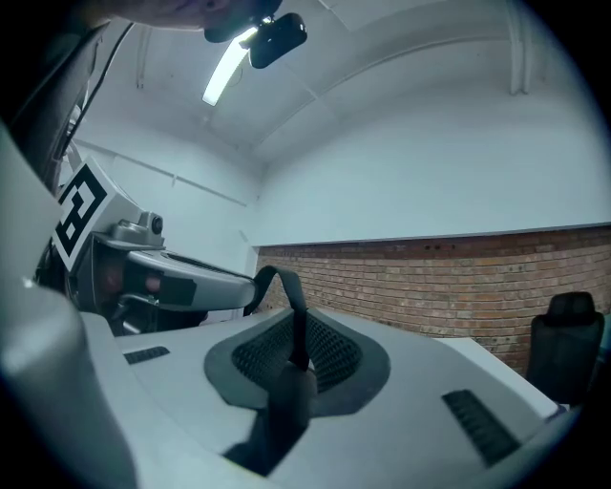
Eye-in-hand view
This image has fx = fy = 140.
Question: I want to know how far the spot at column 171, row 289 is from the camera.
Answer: 7 cm

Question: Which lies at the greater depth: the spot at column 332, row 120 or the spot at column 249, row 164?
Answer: the spot at column 249, row 164

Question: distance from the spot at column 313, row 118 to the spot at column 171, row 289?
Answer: 234 cm

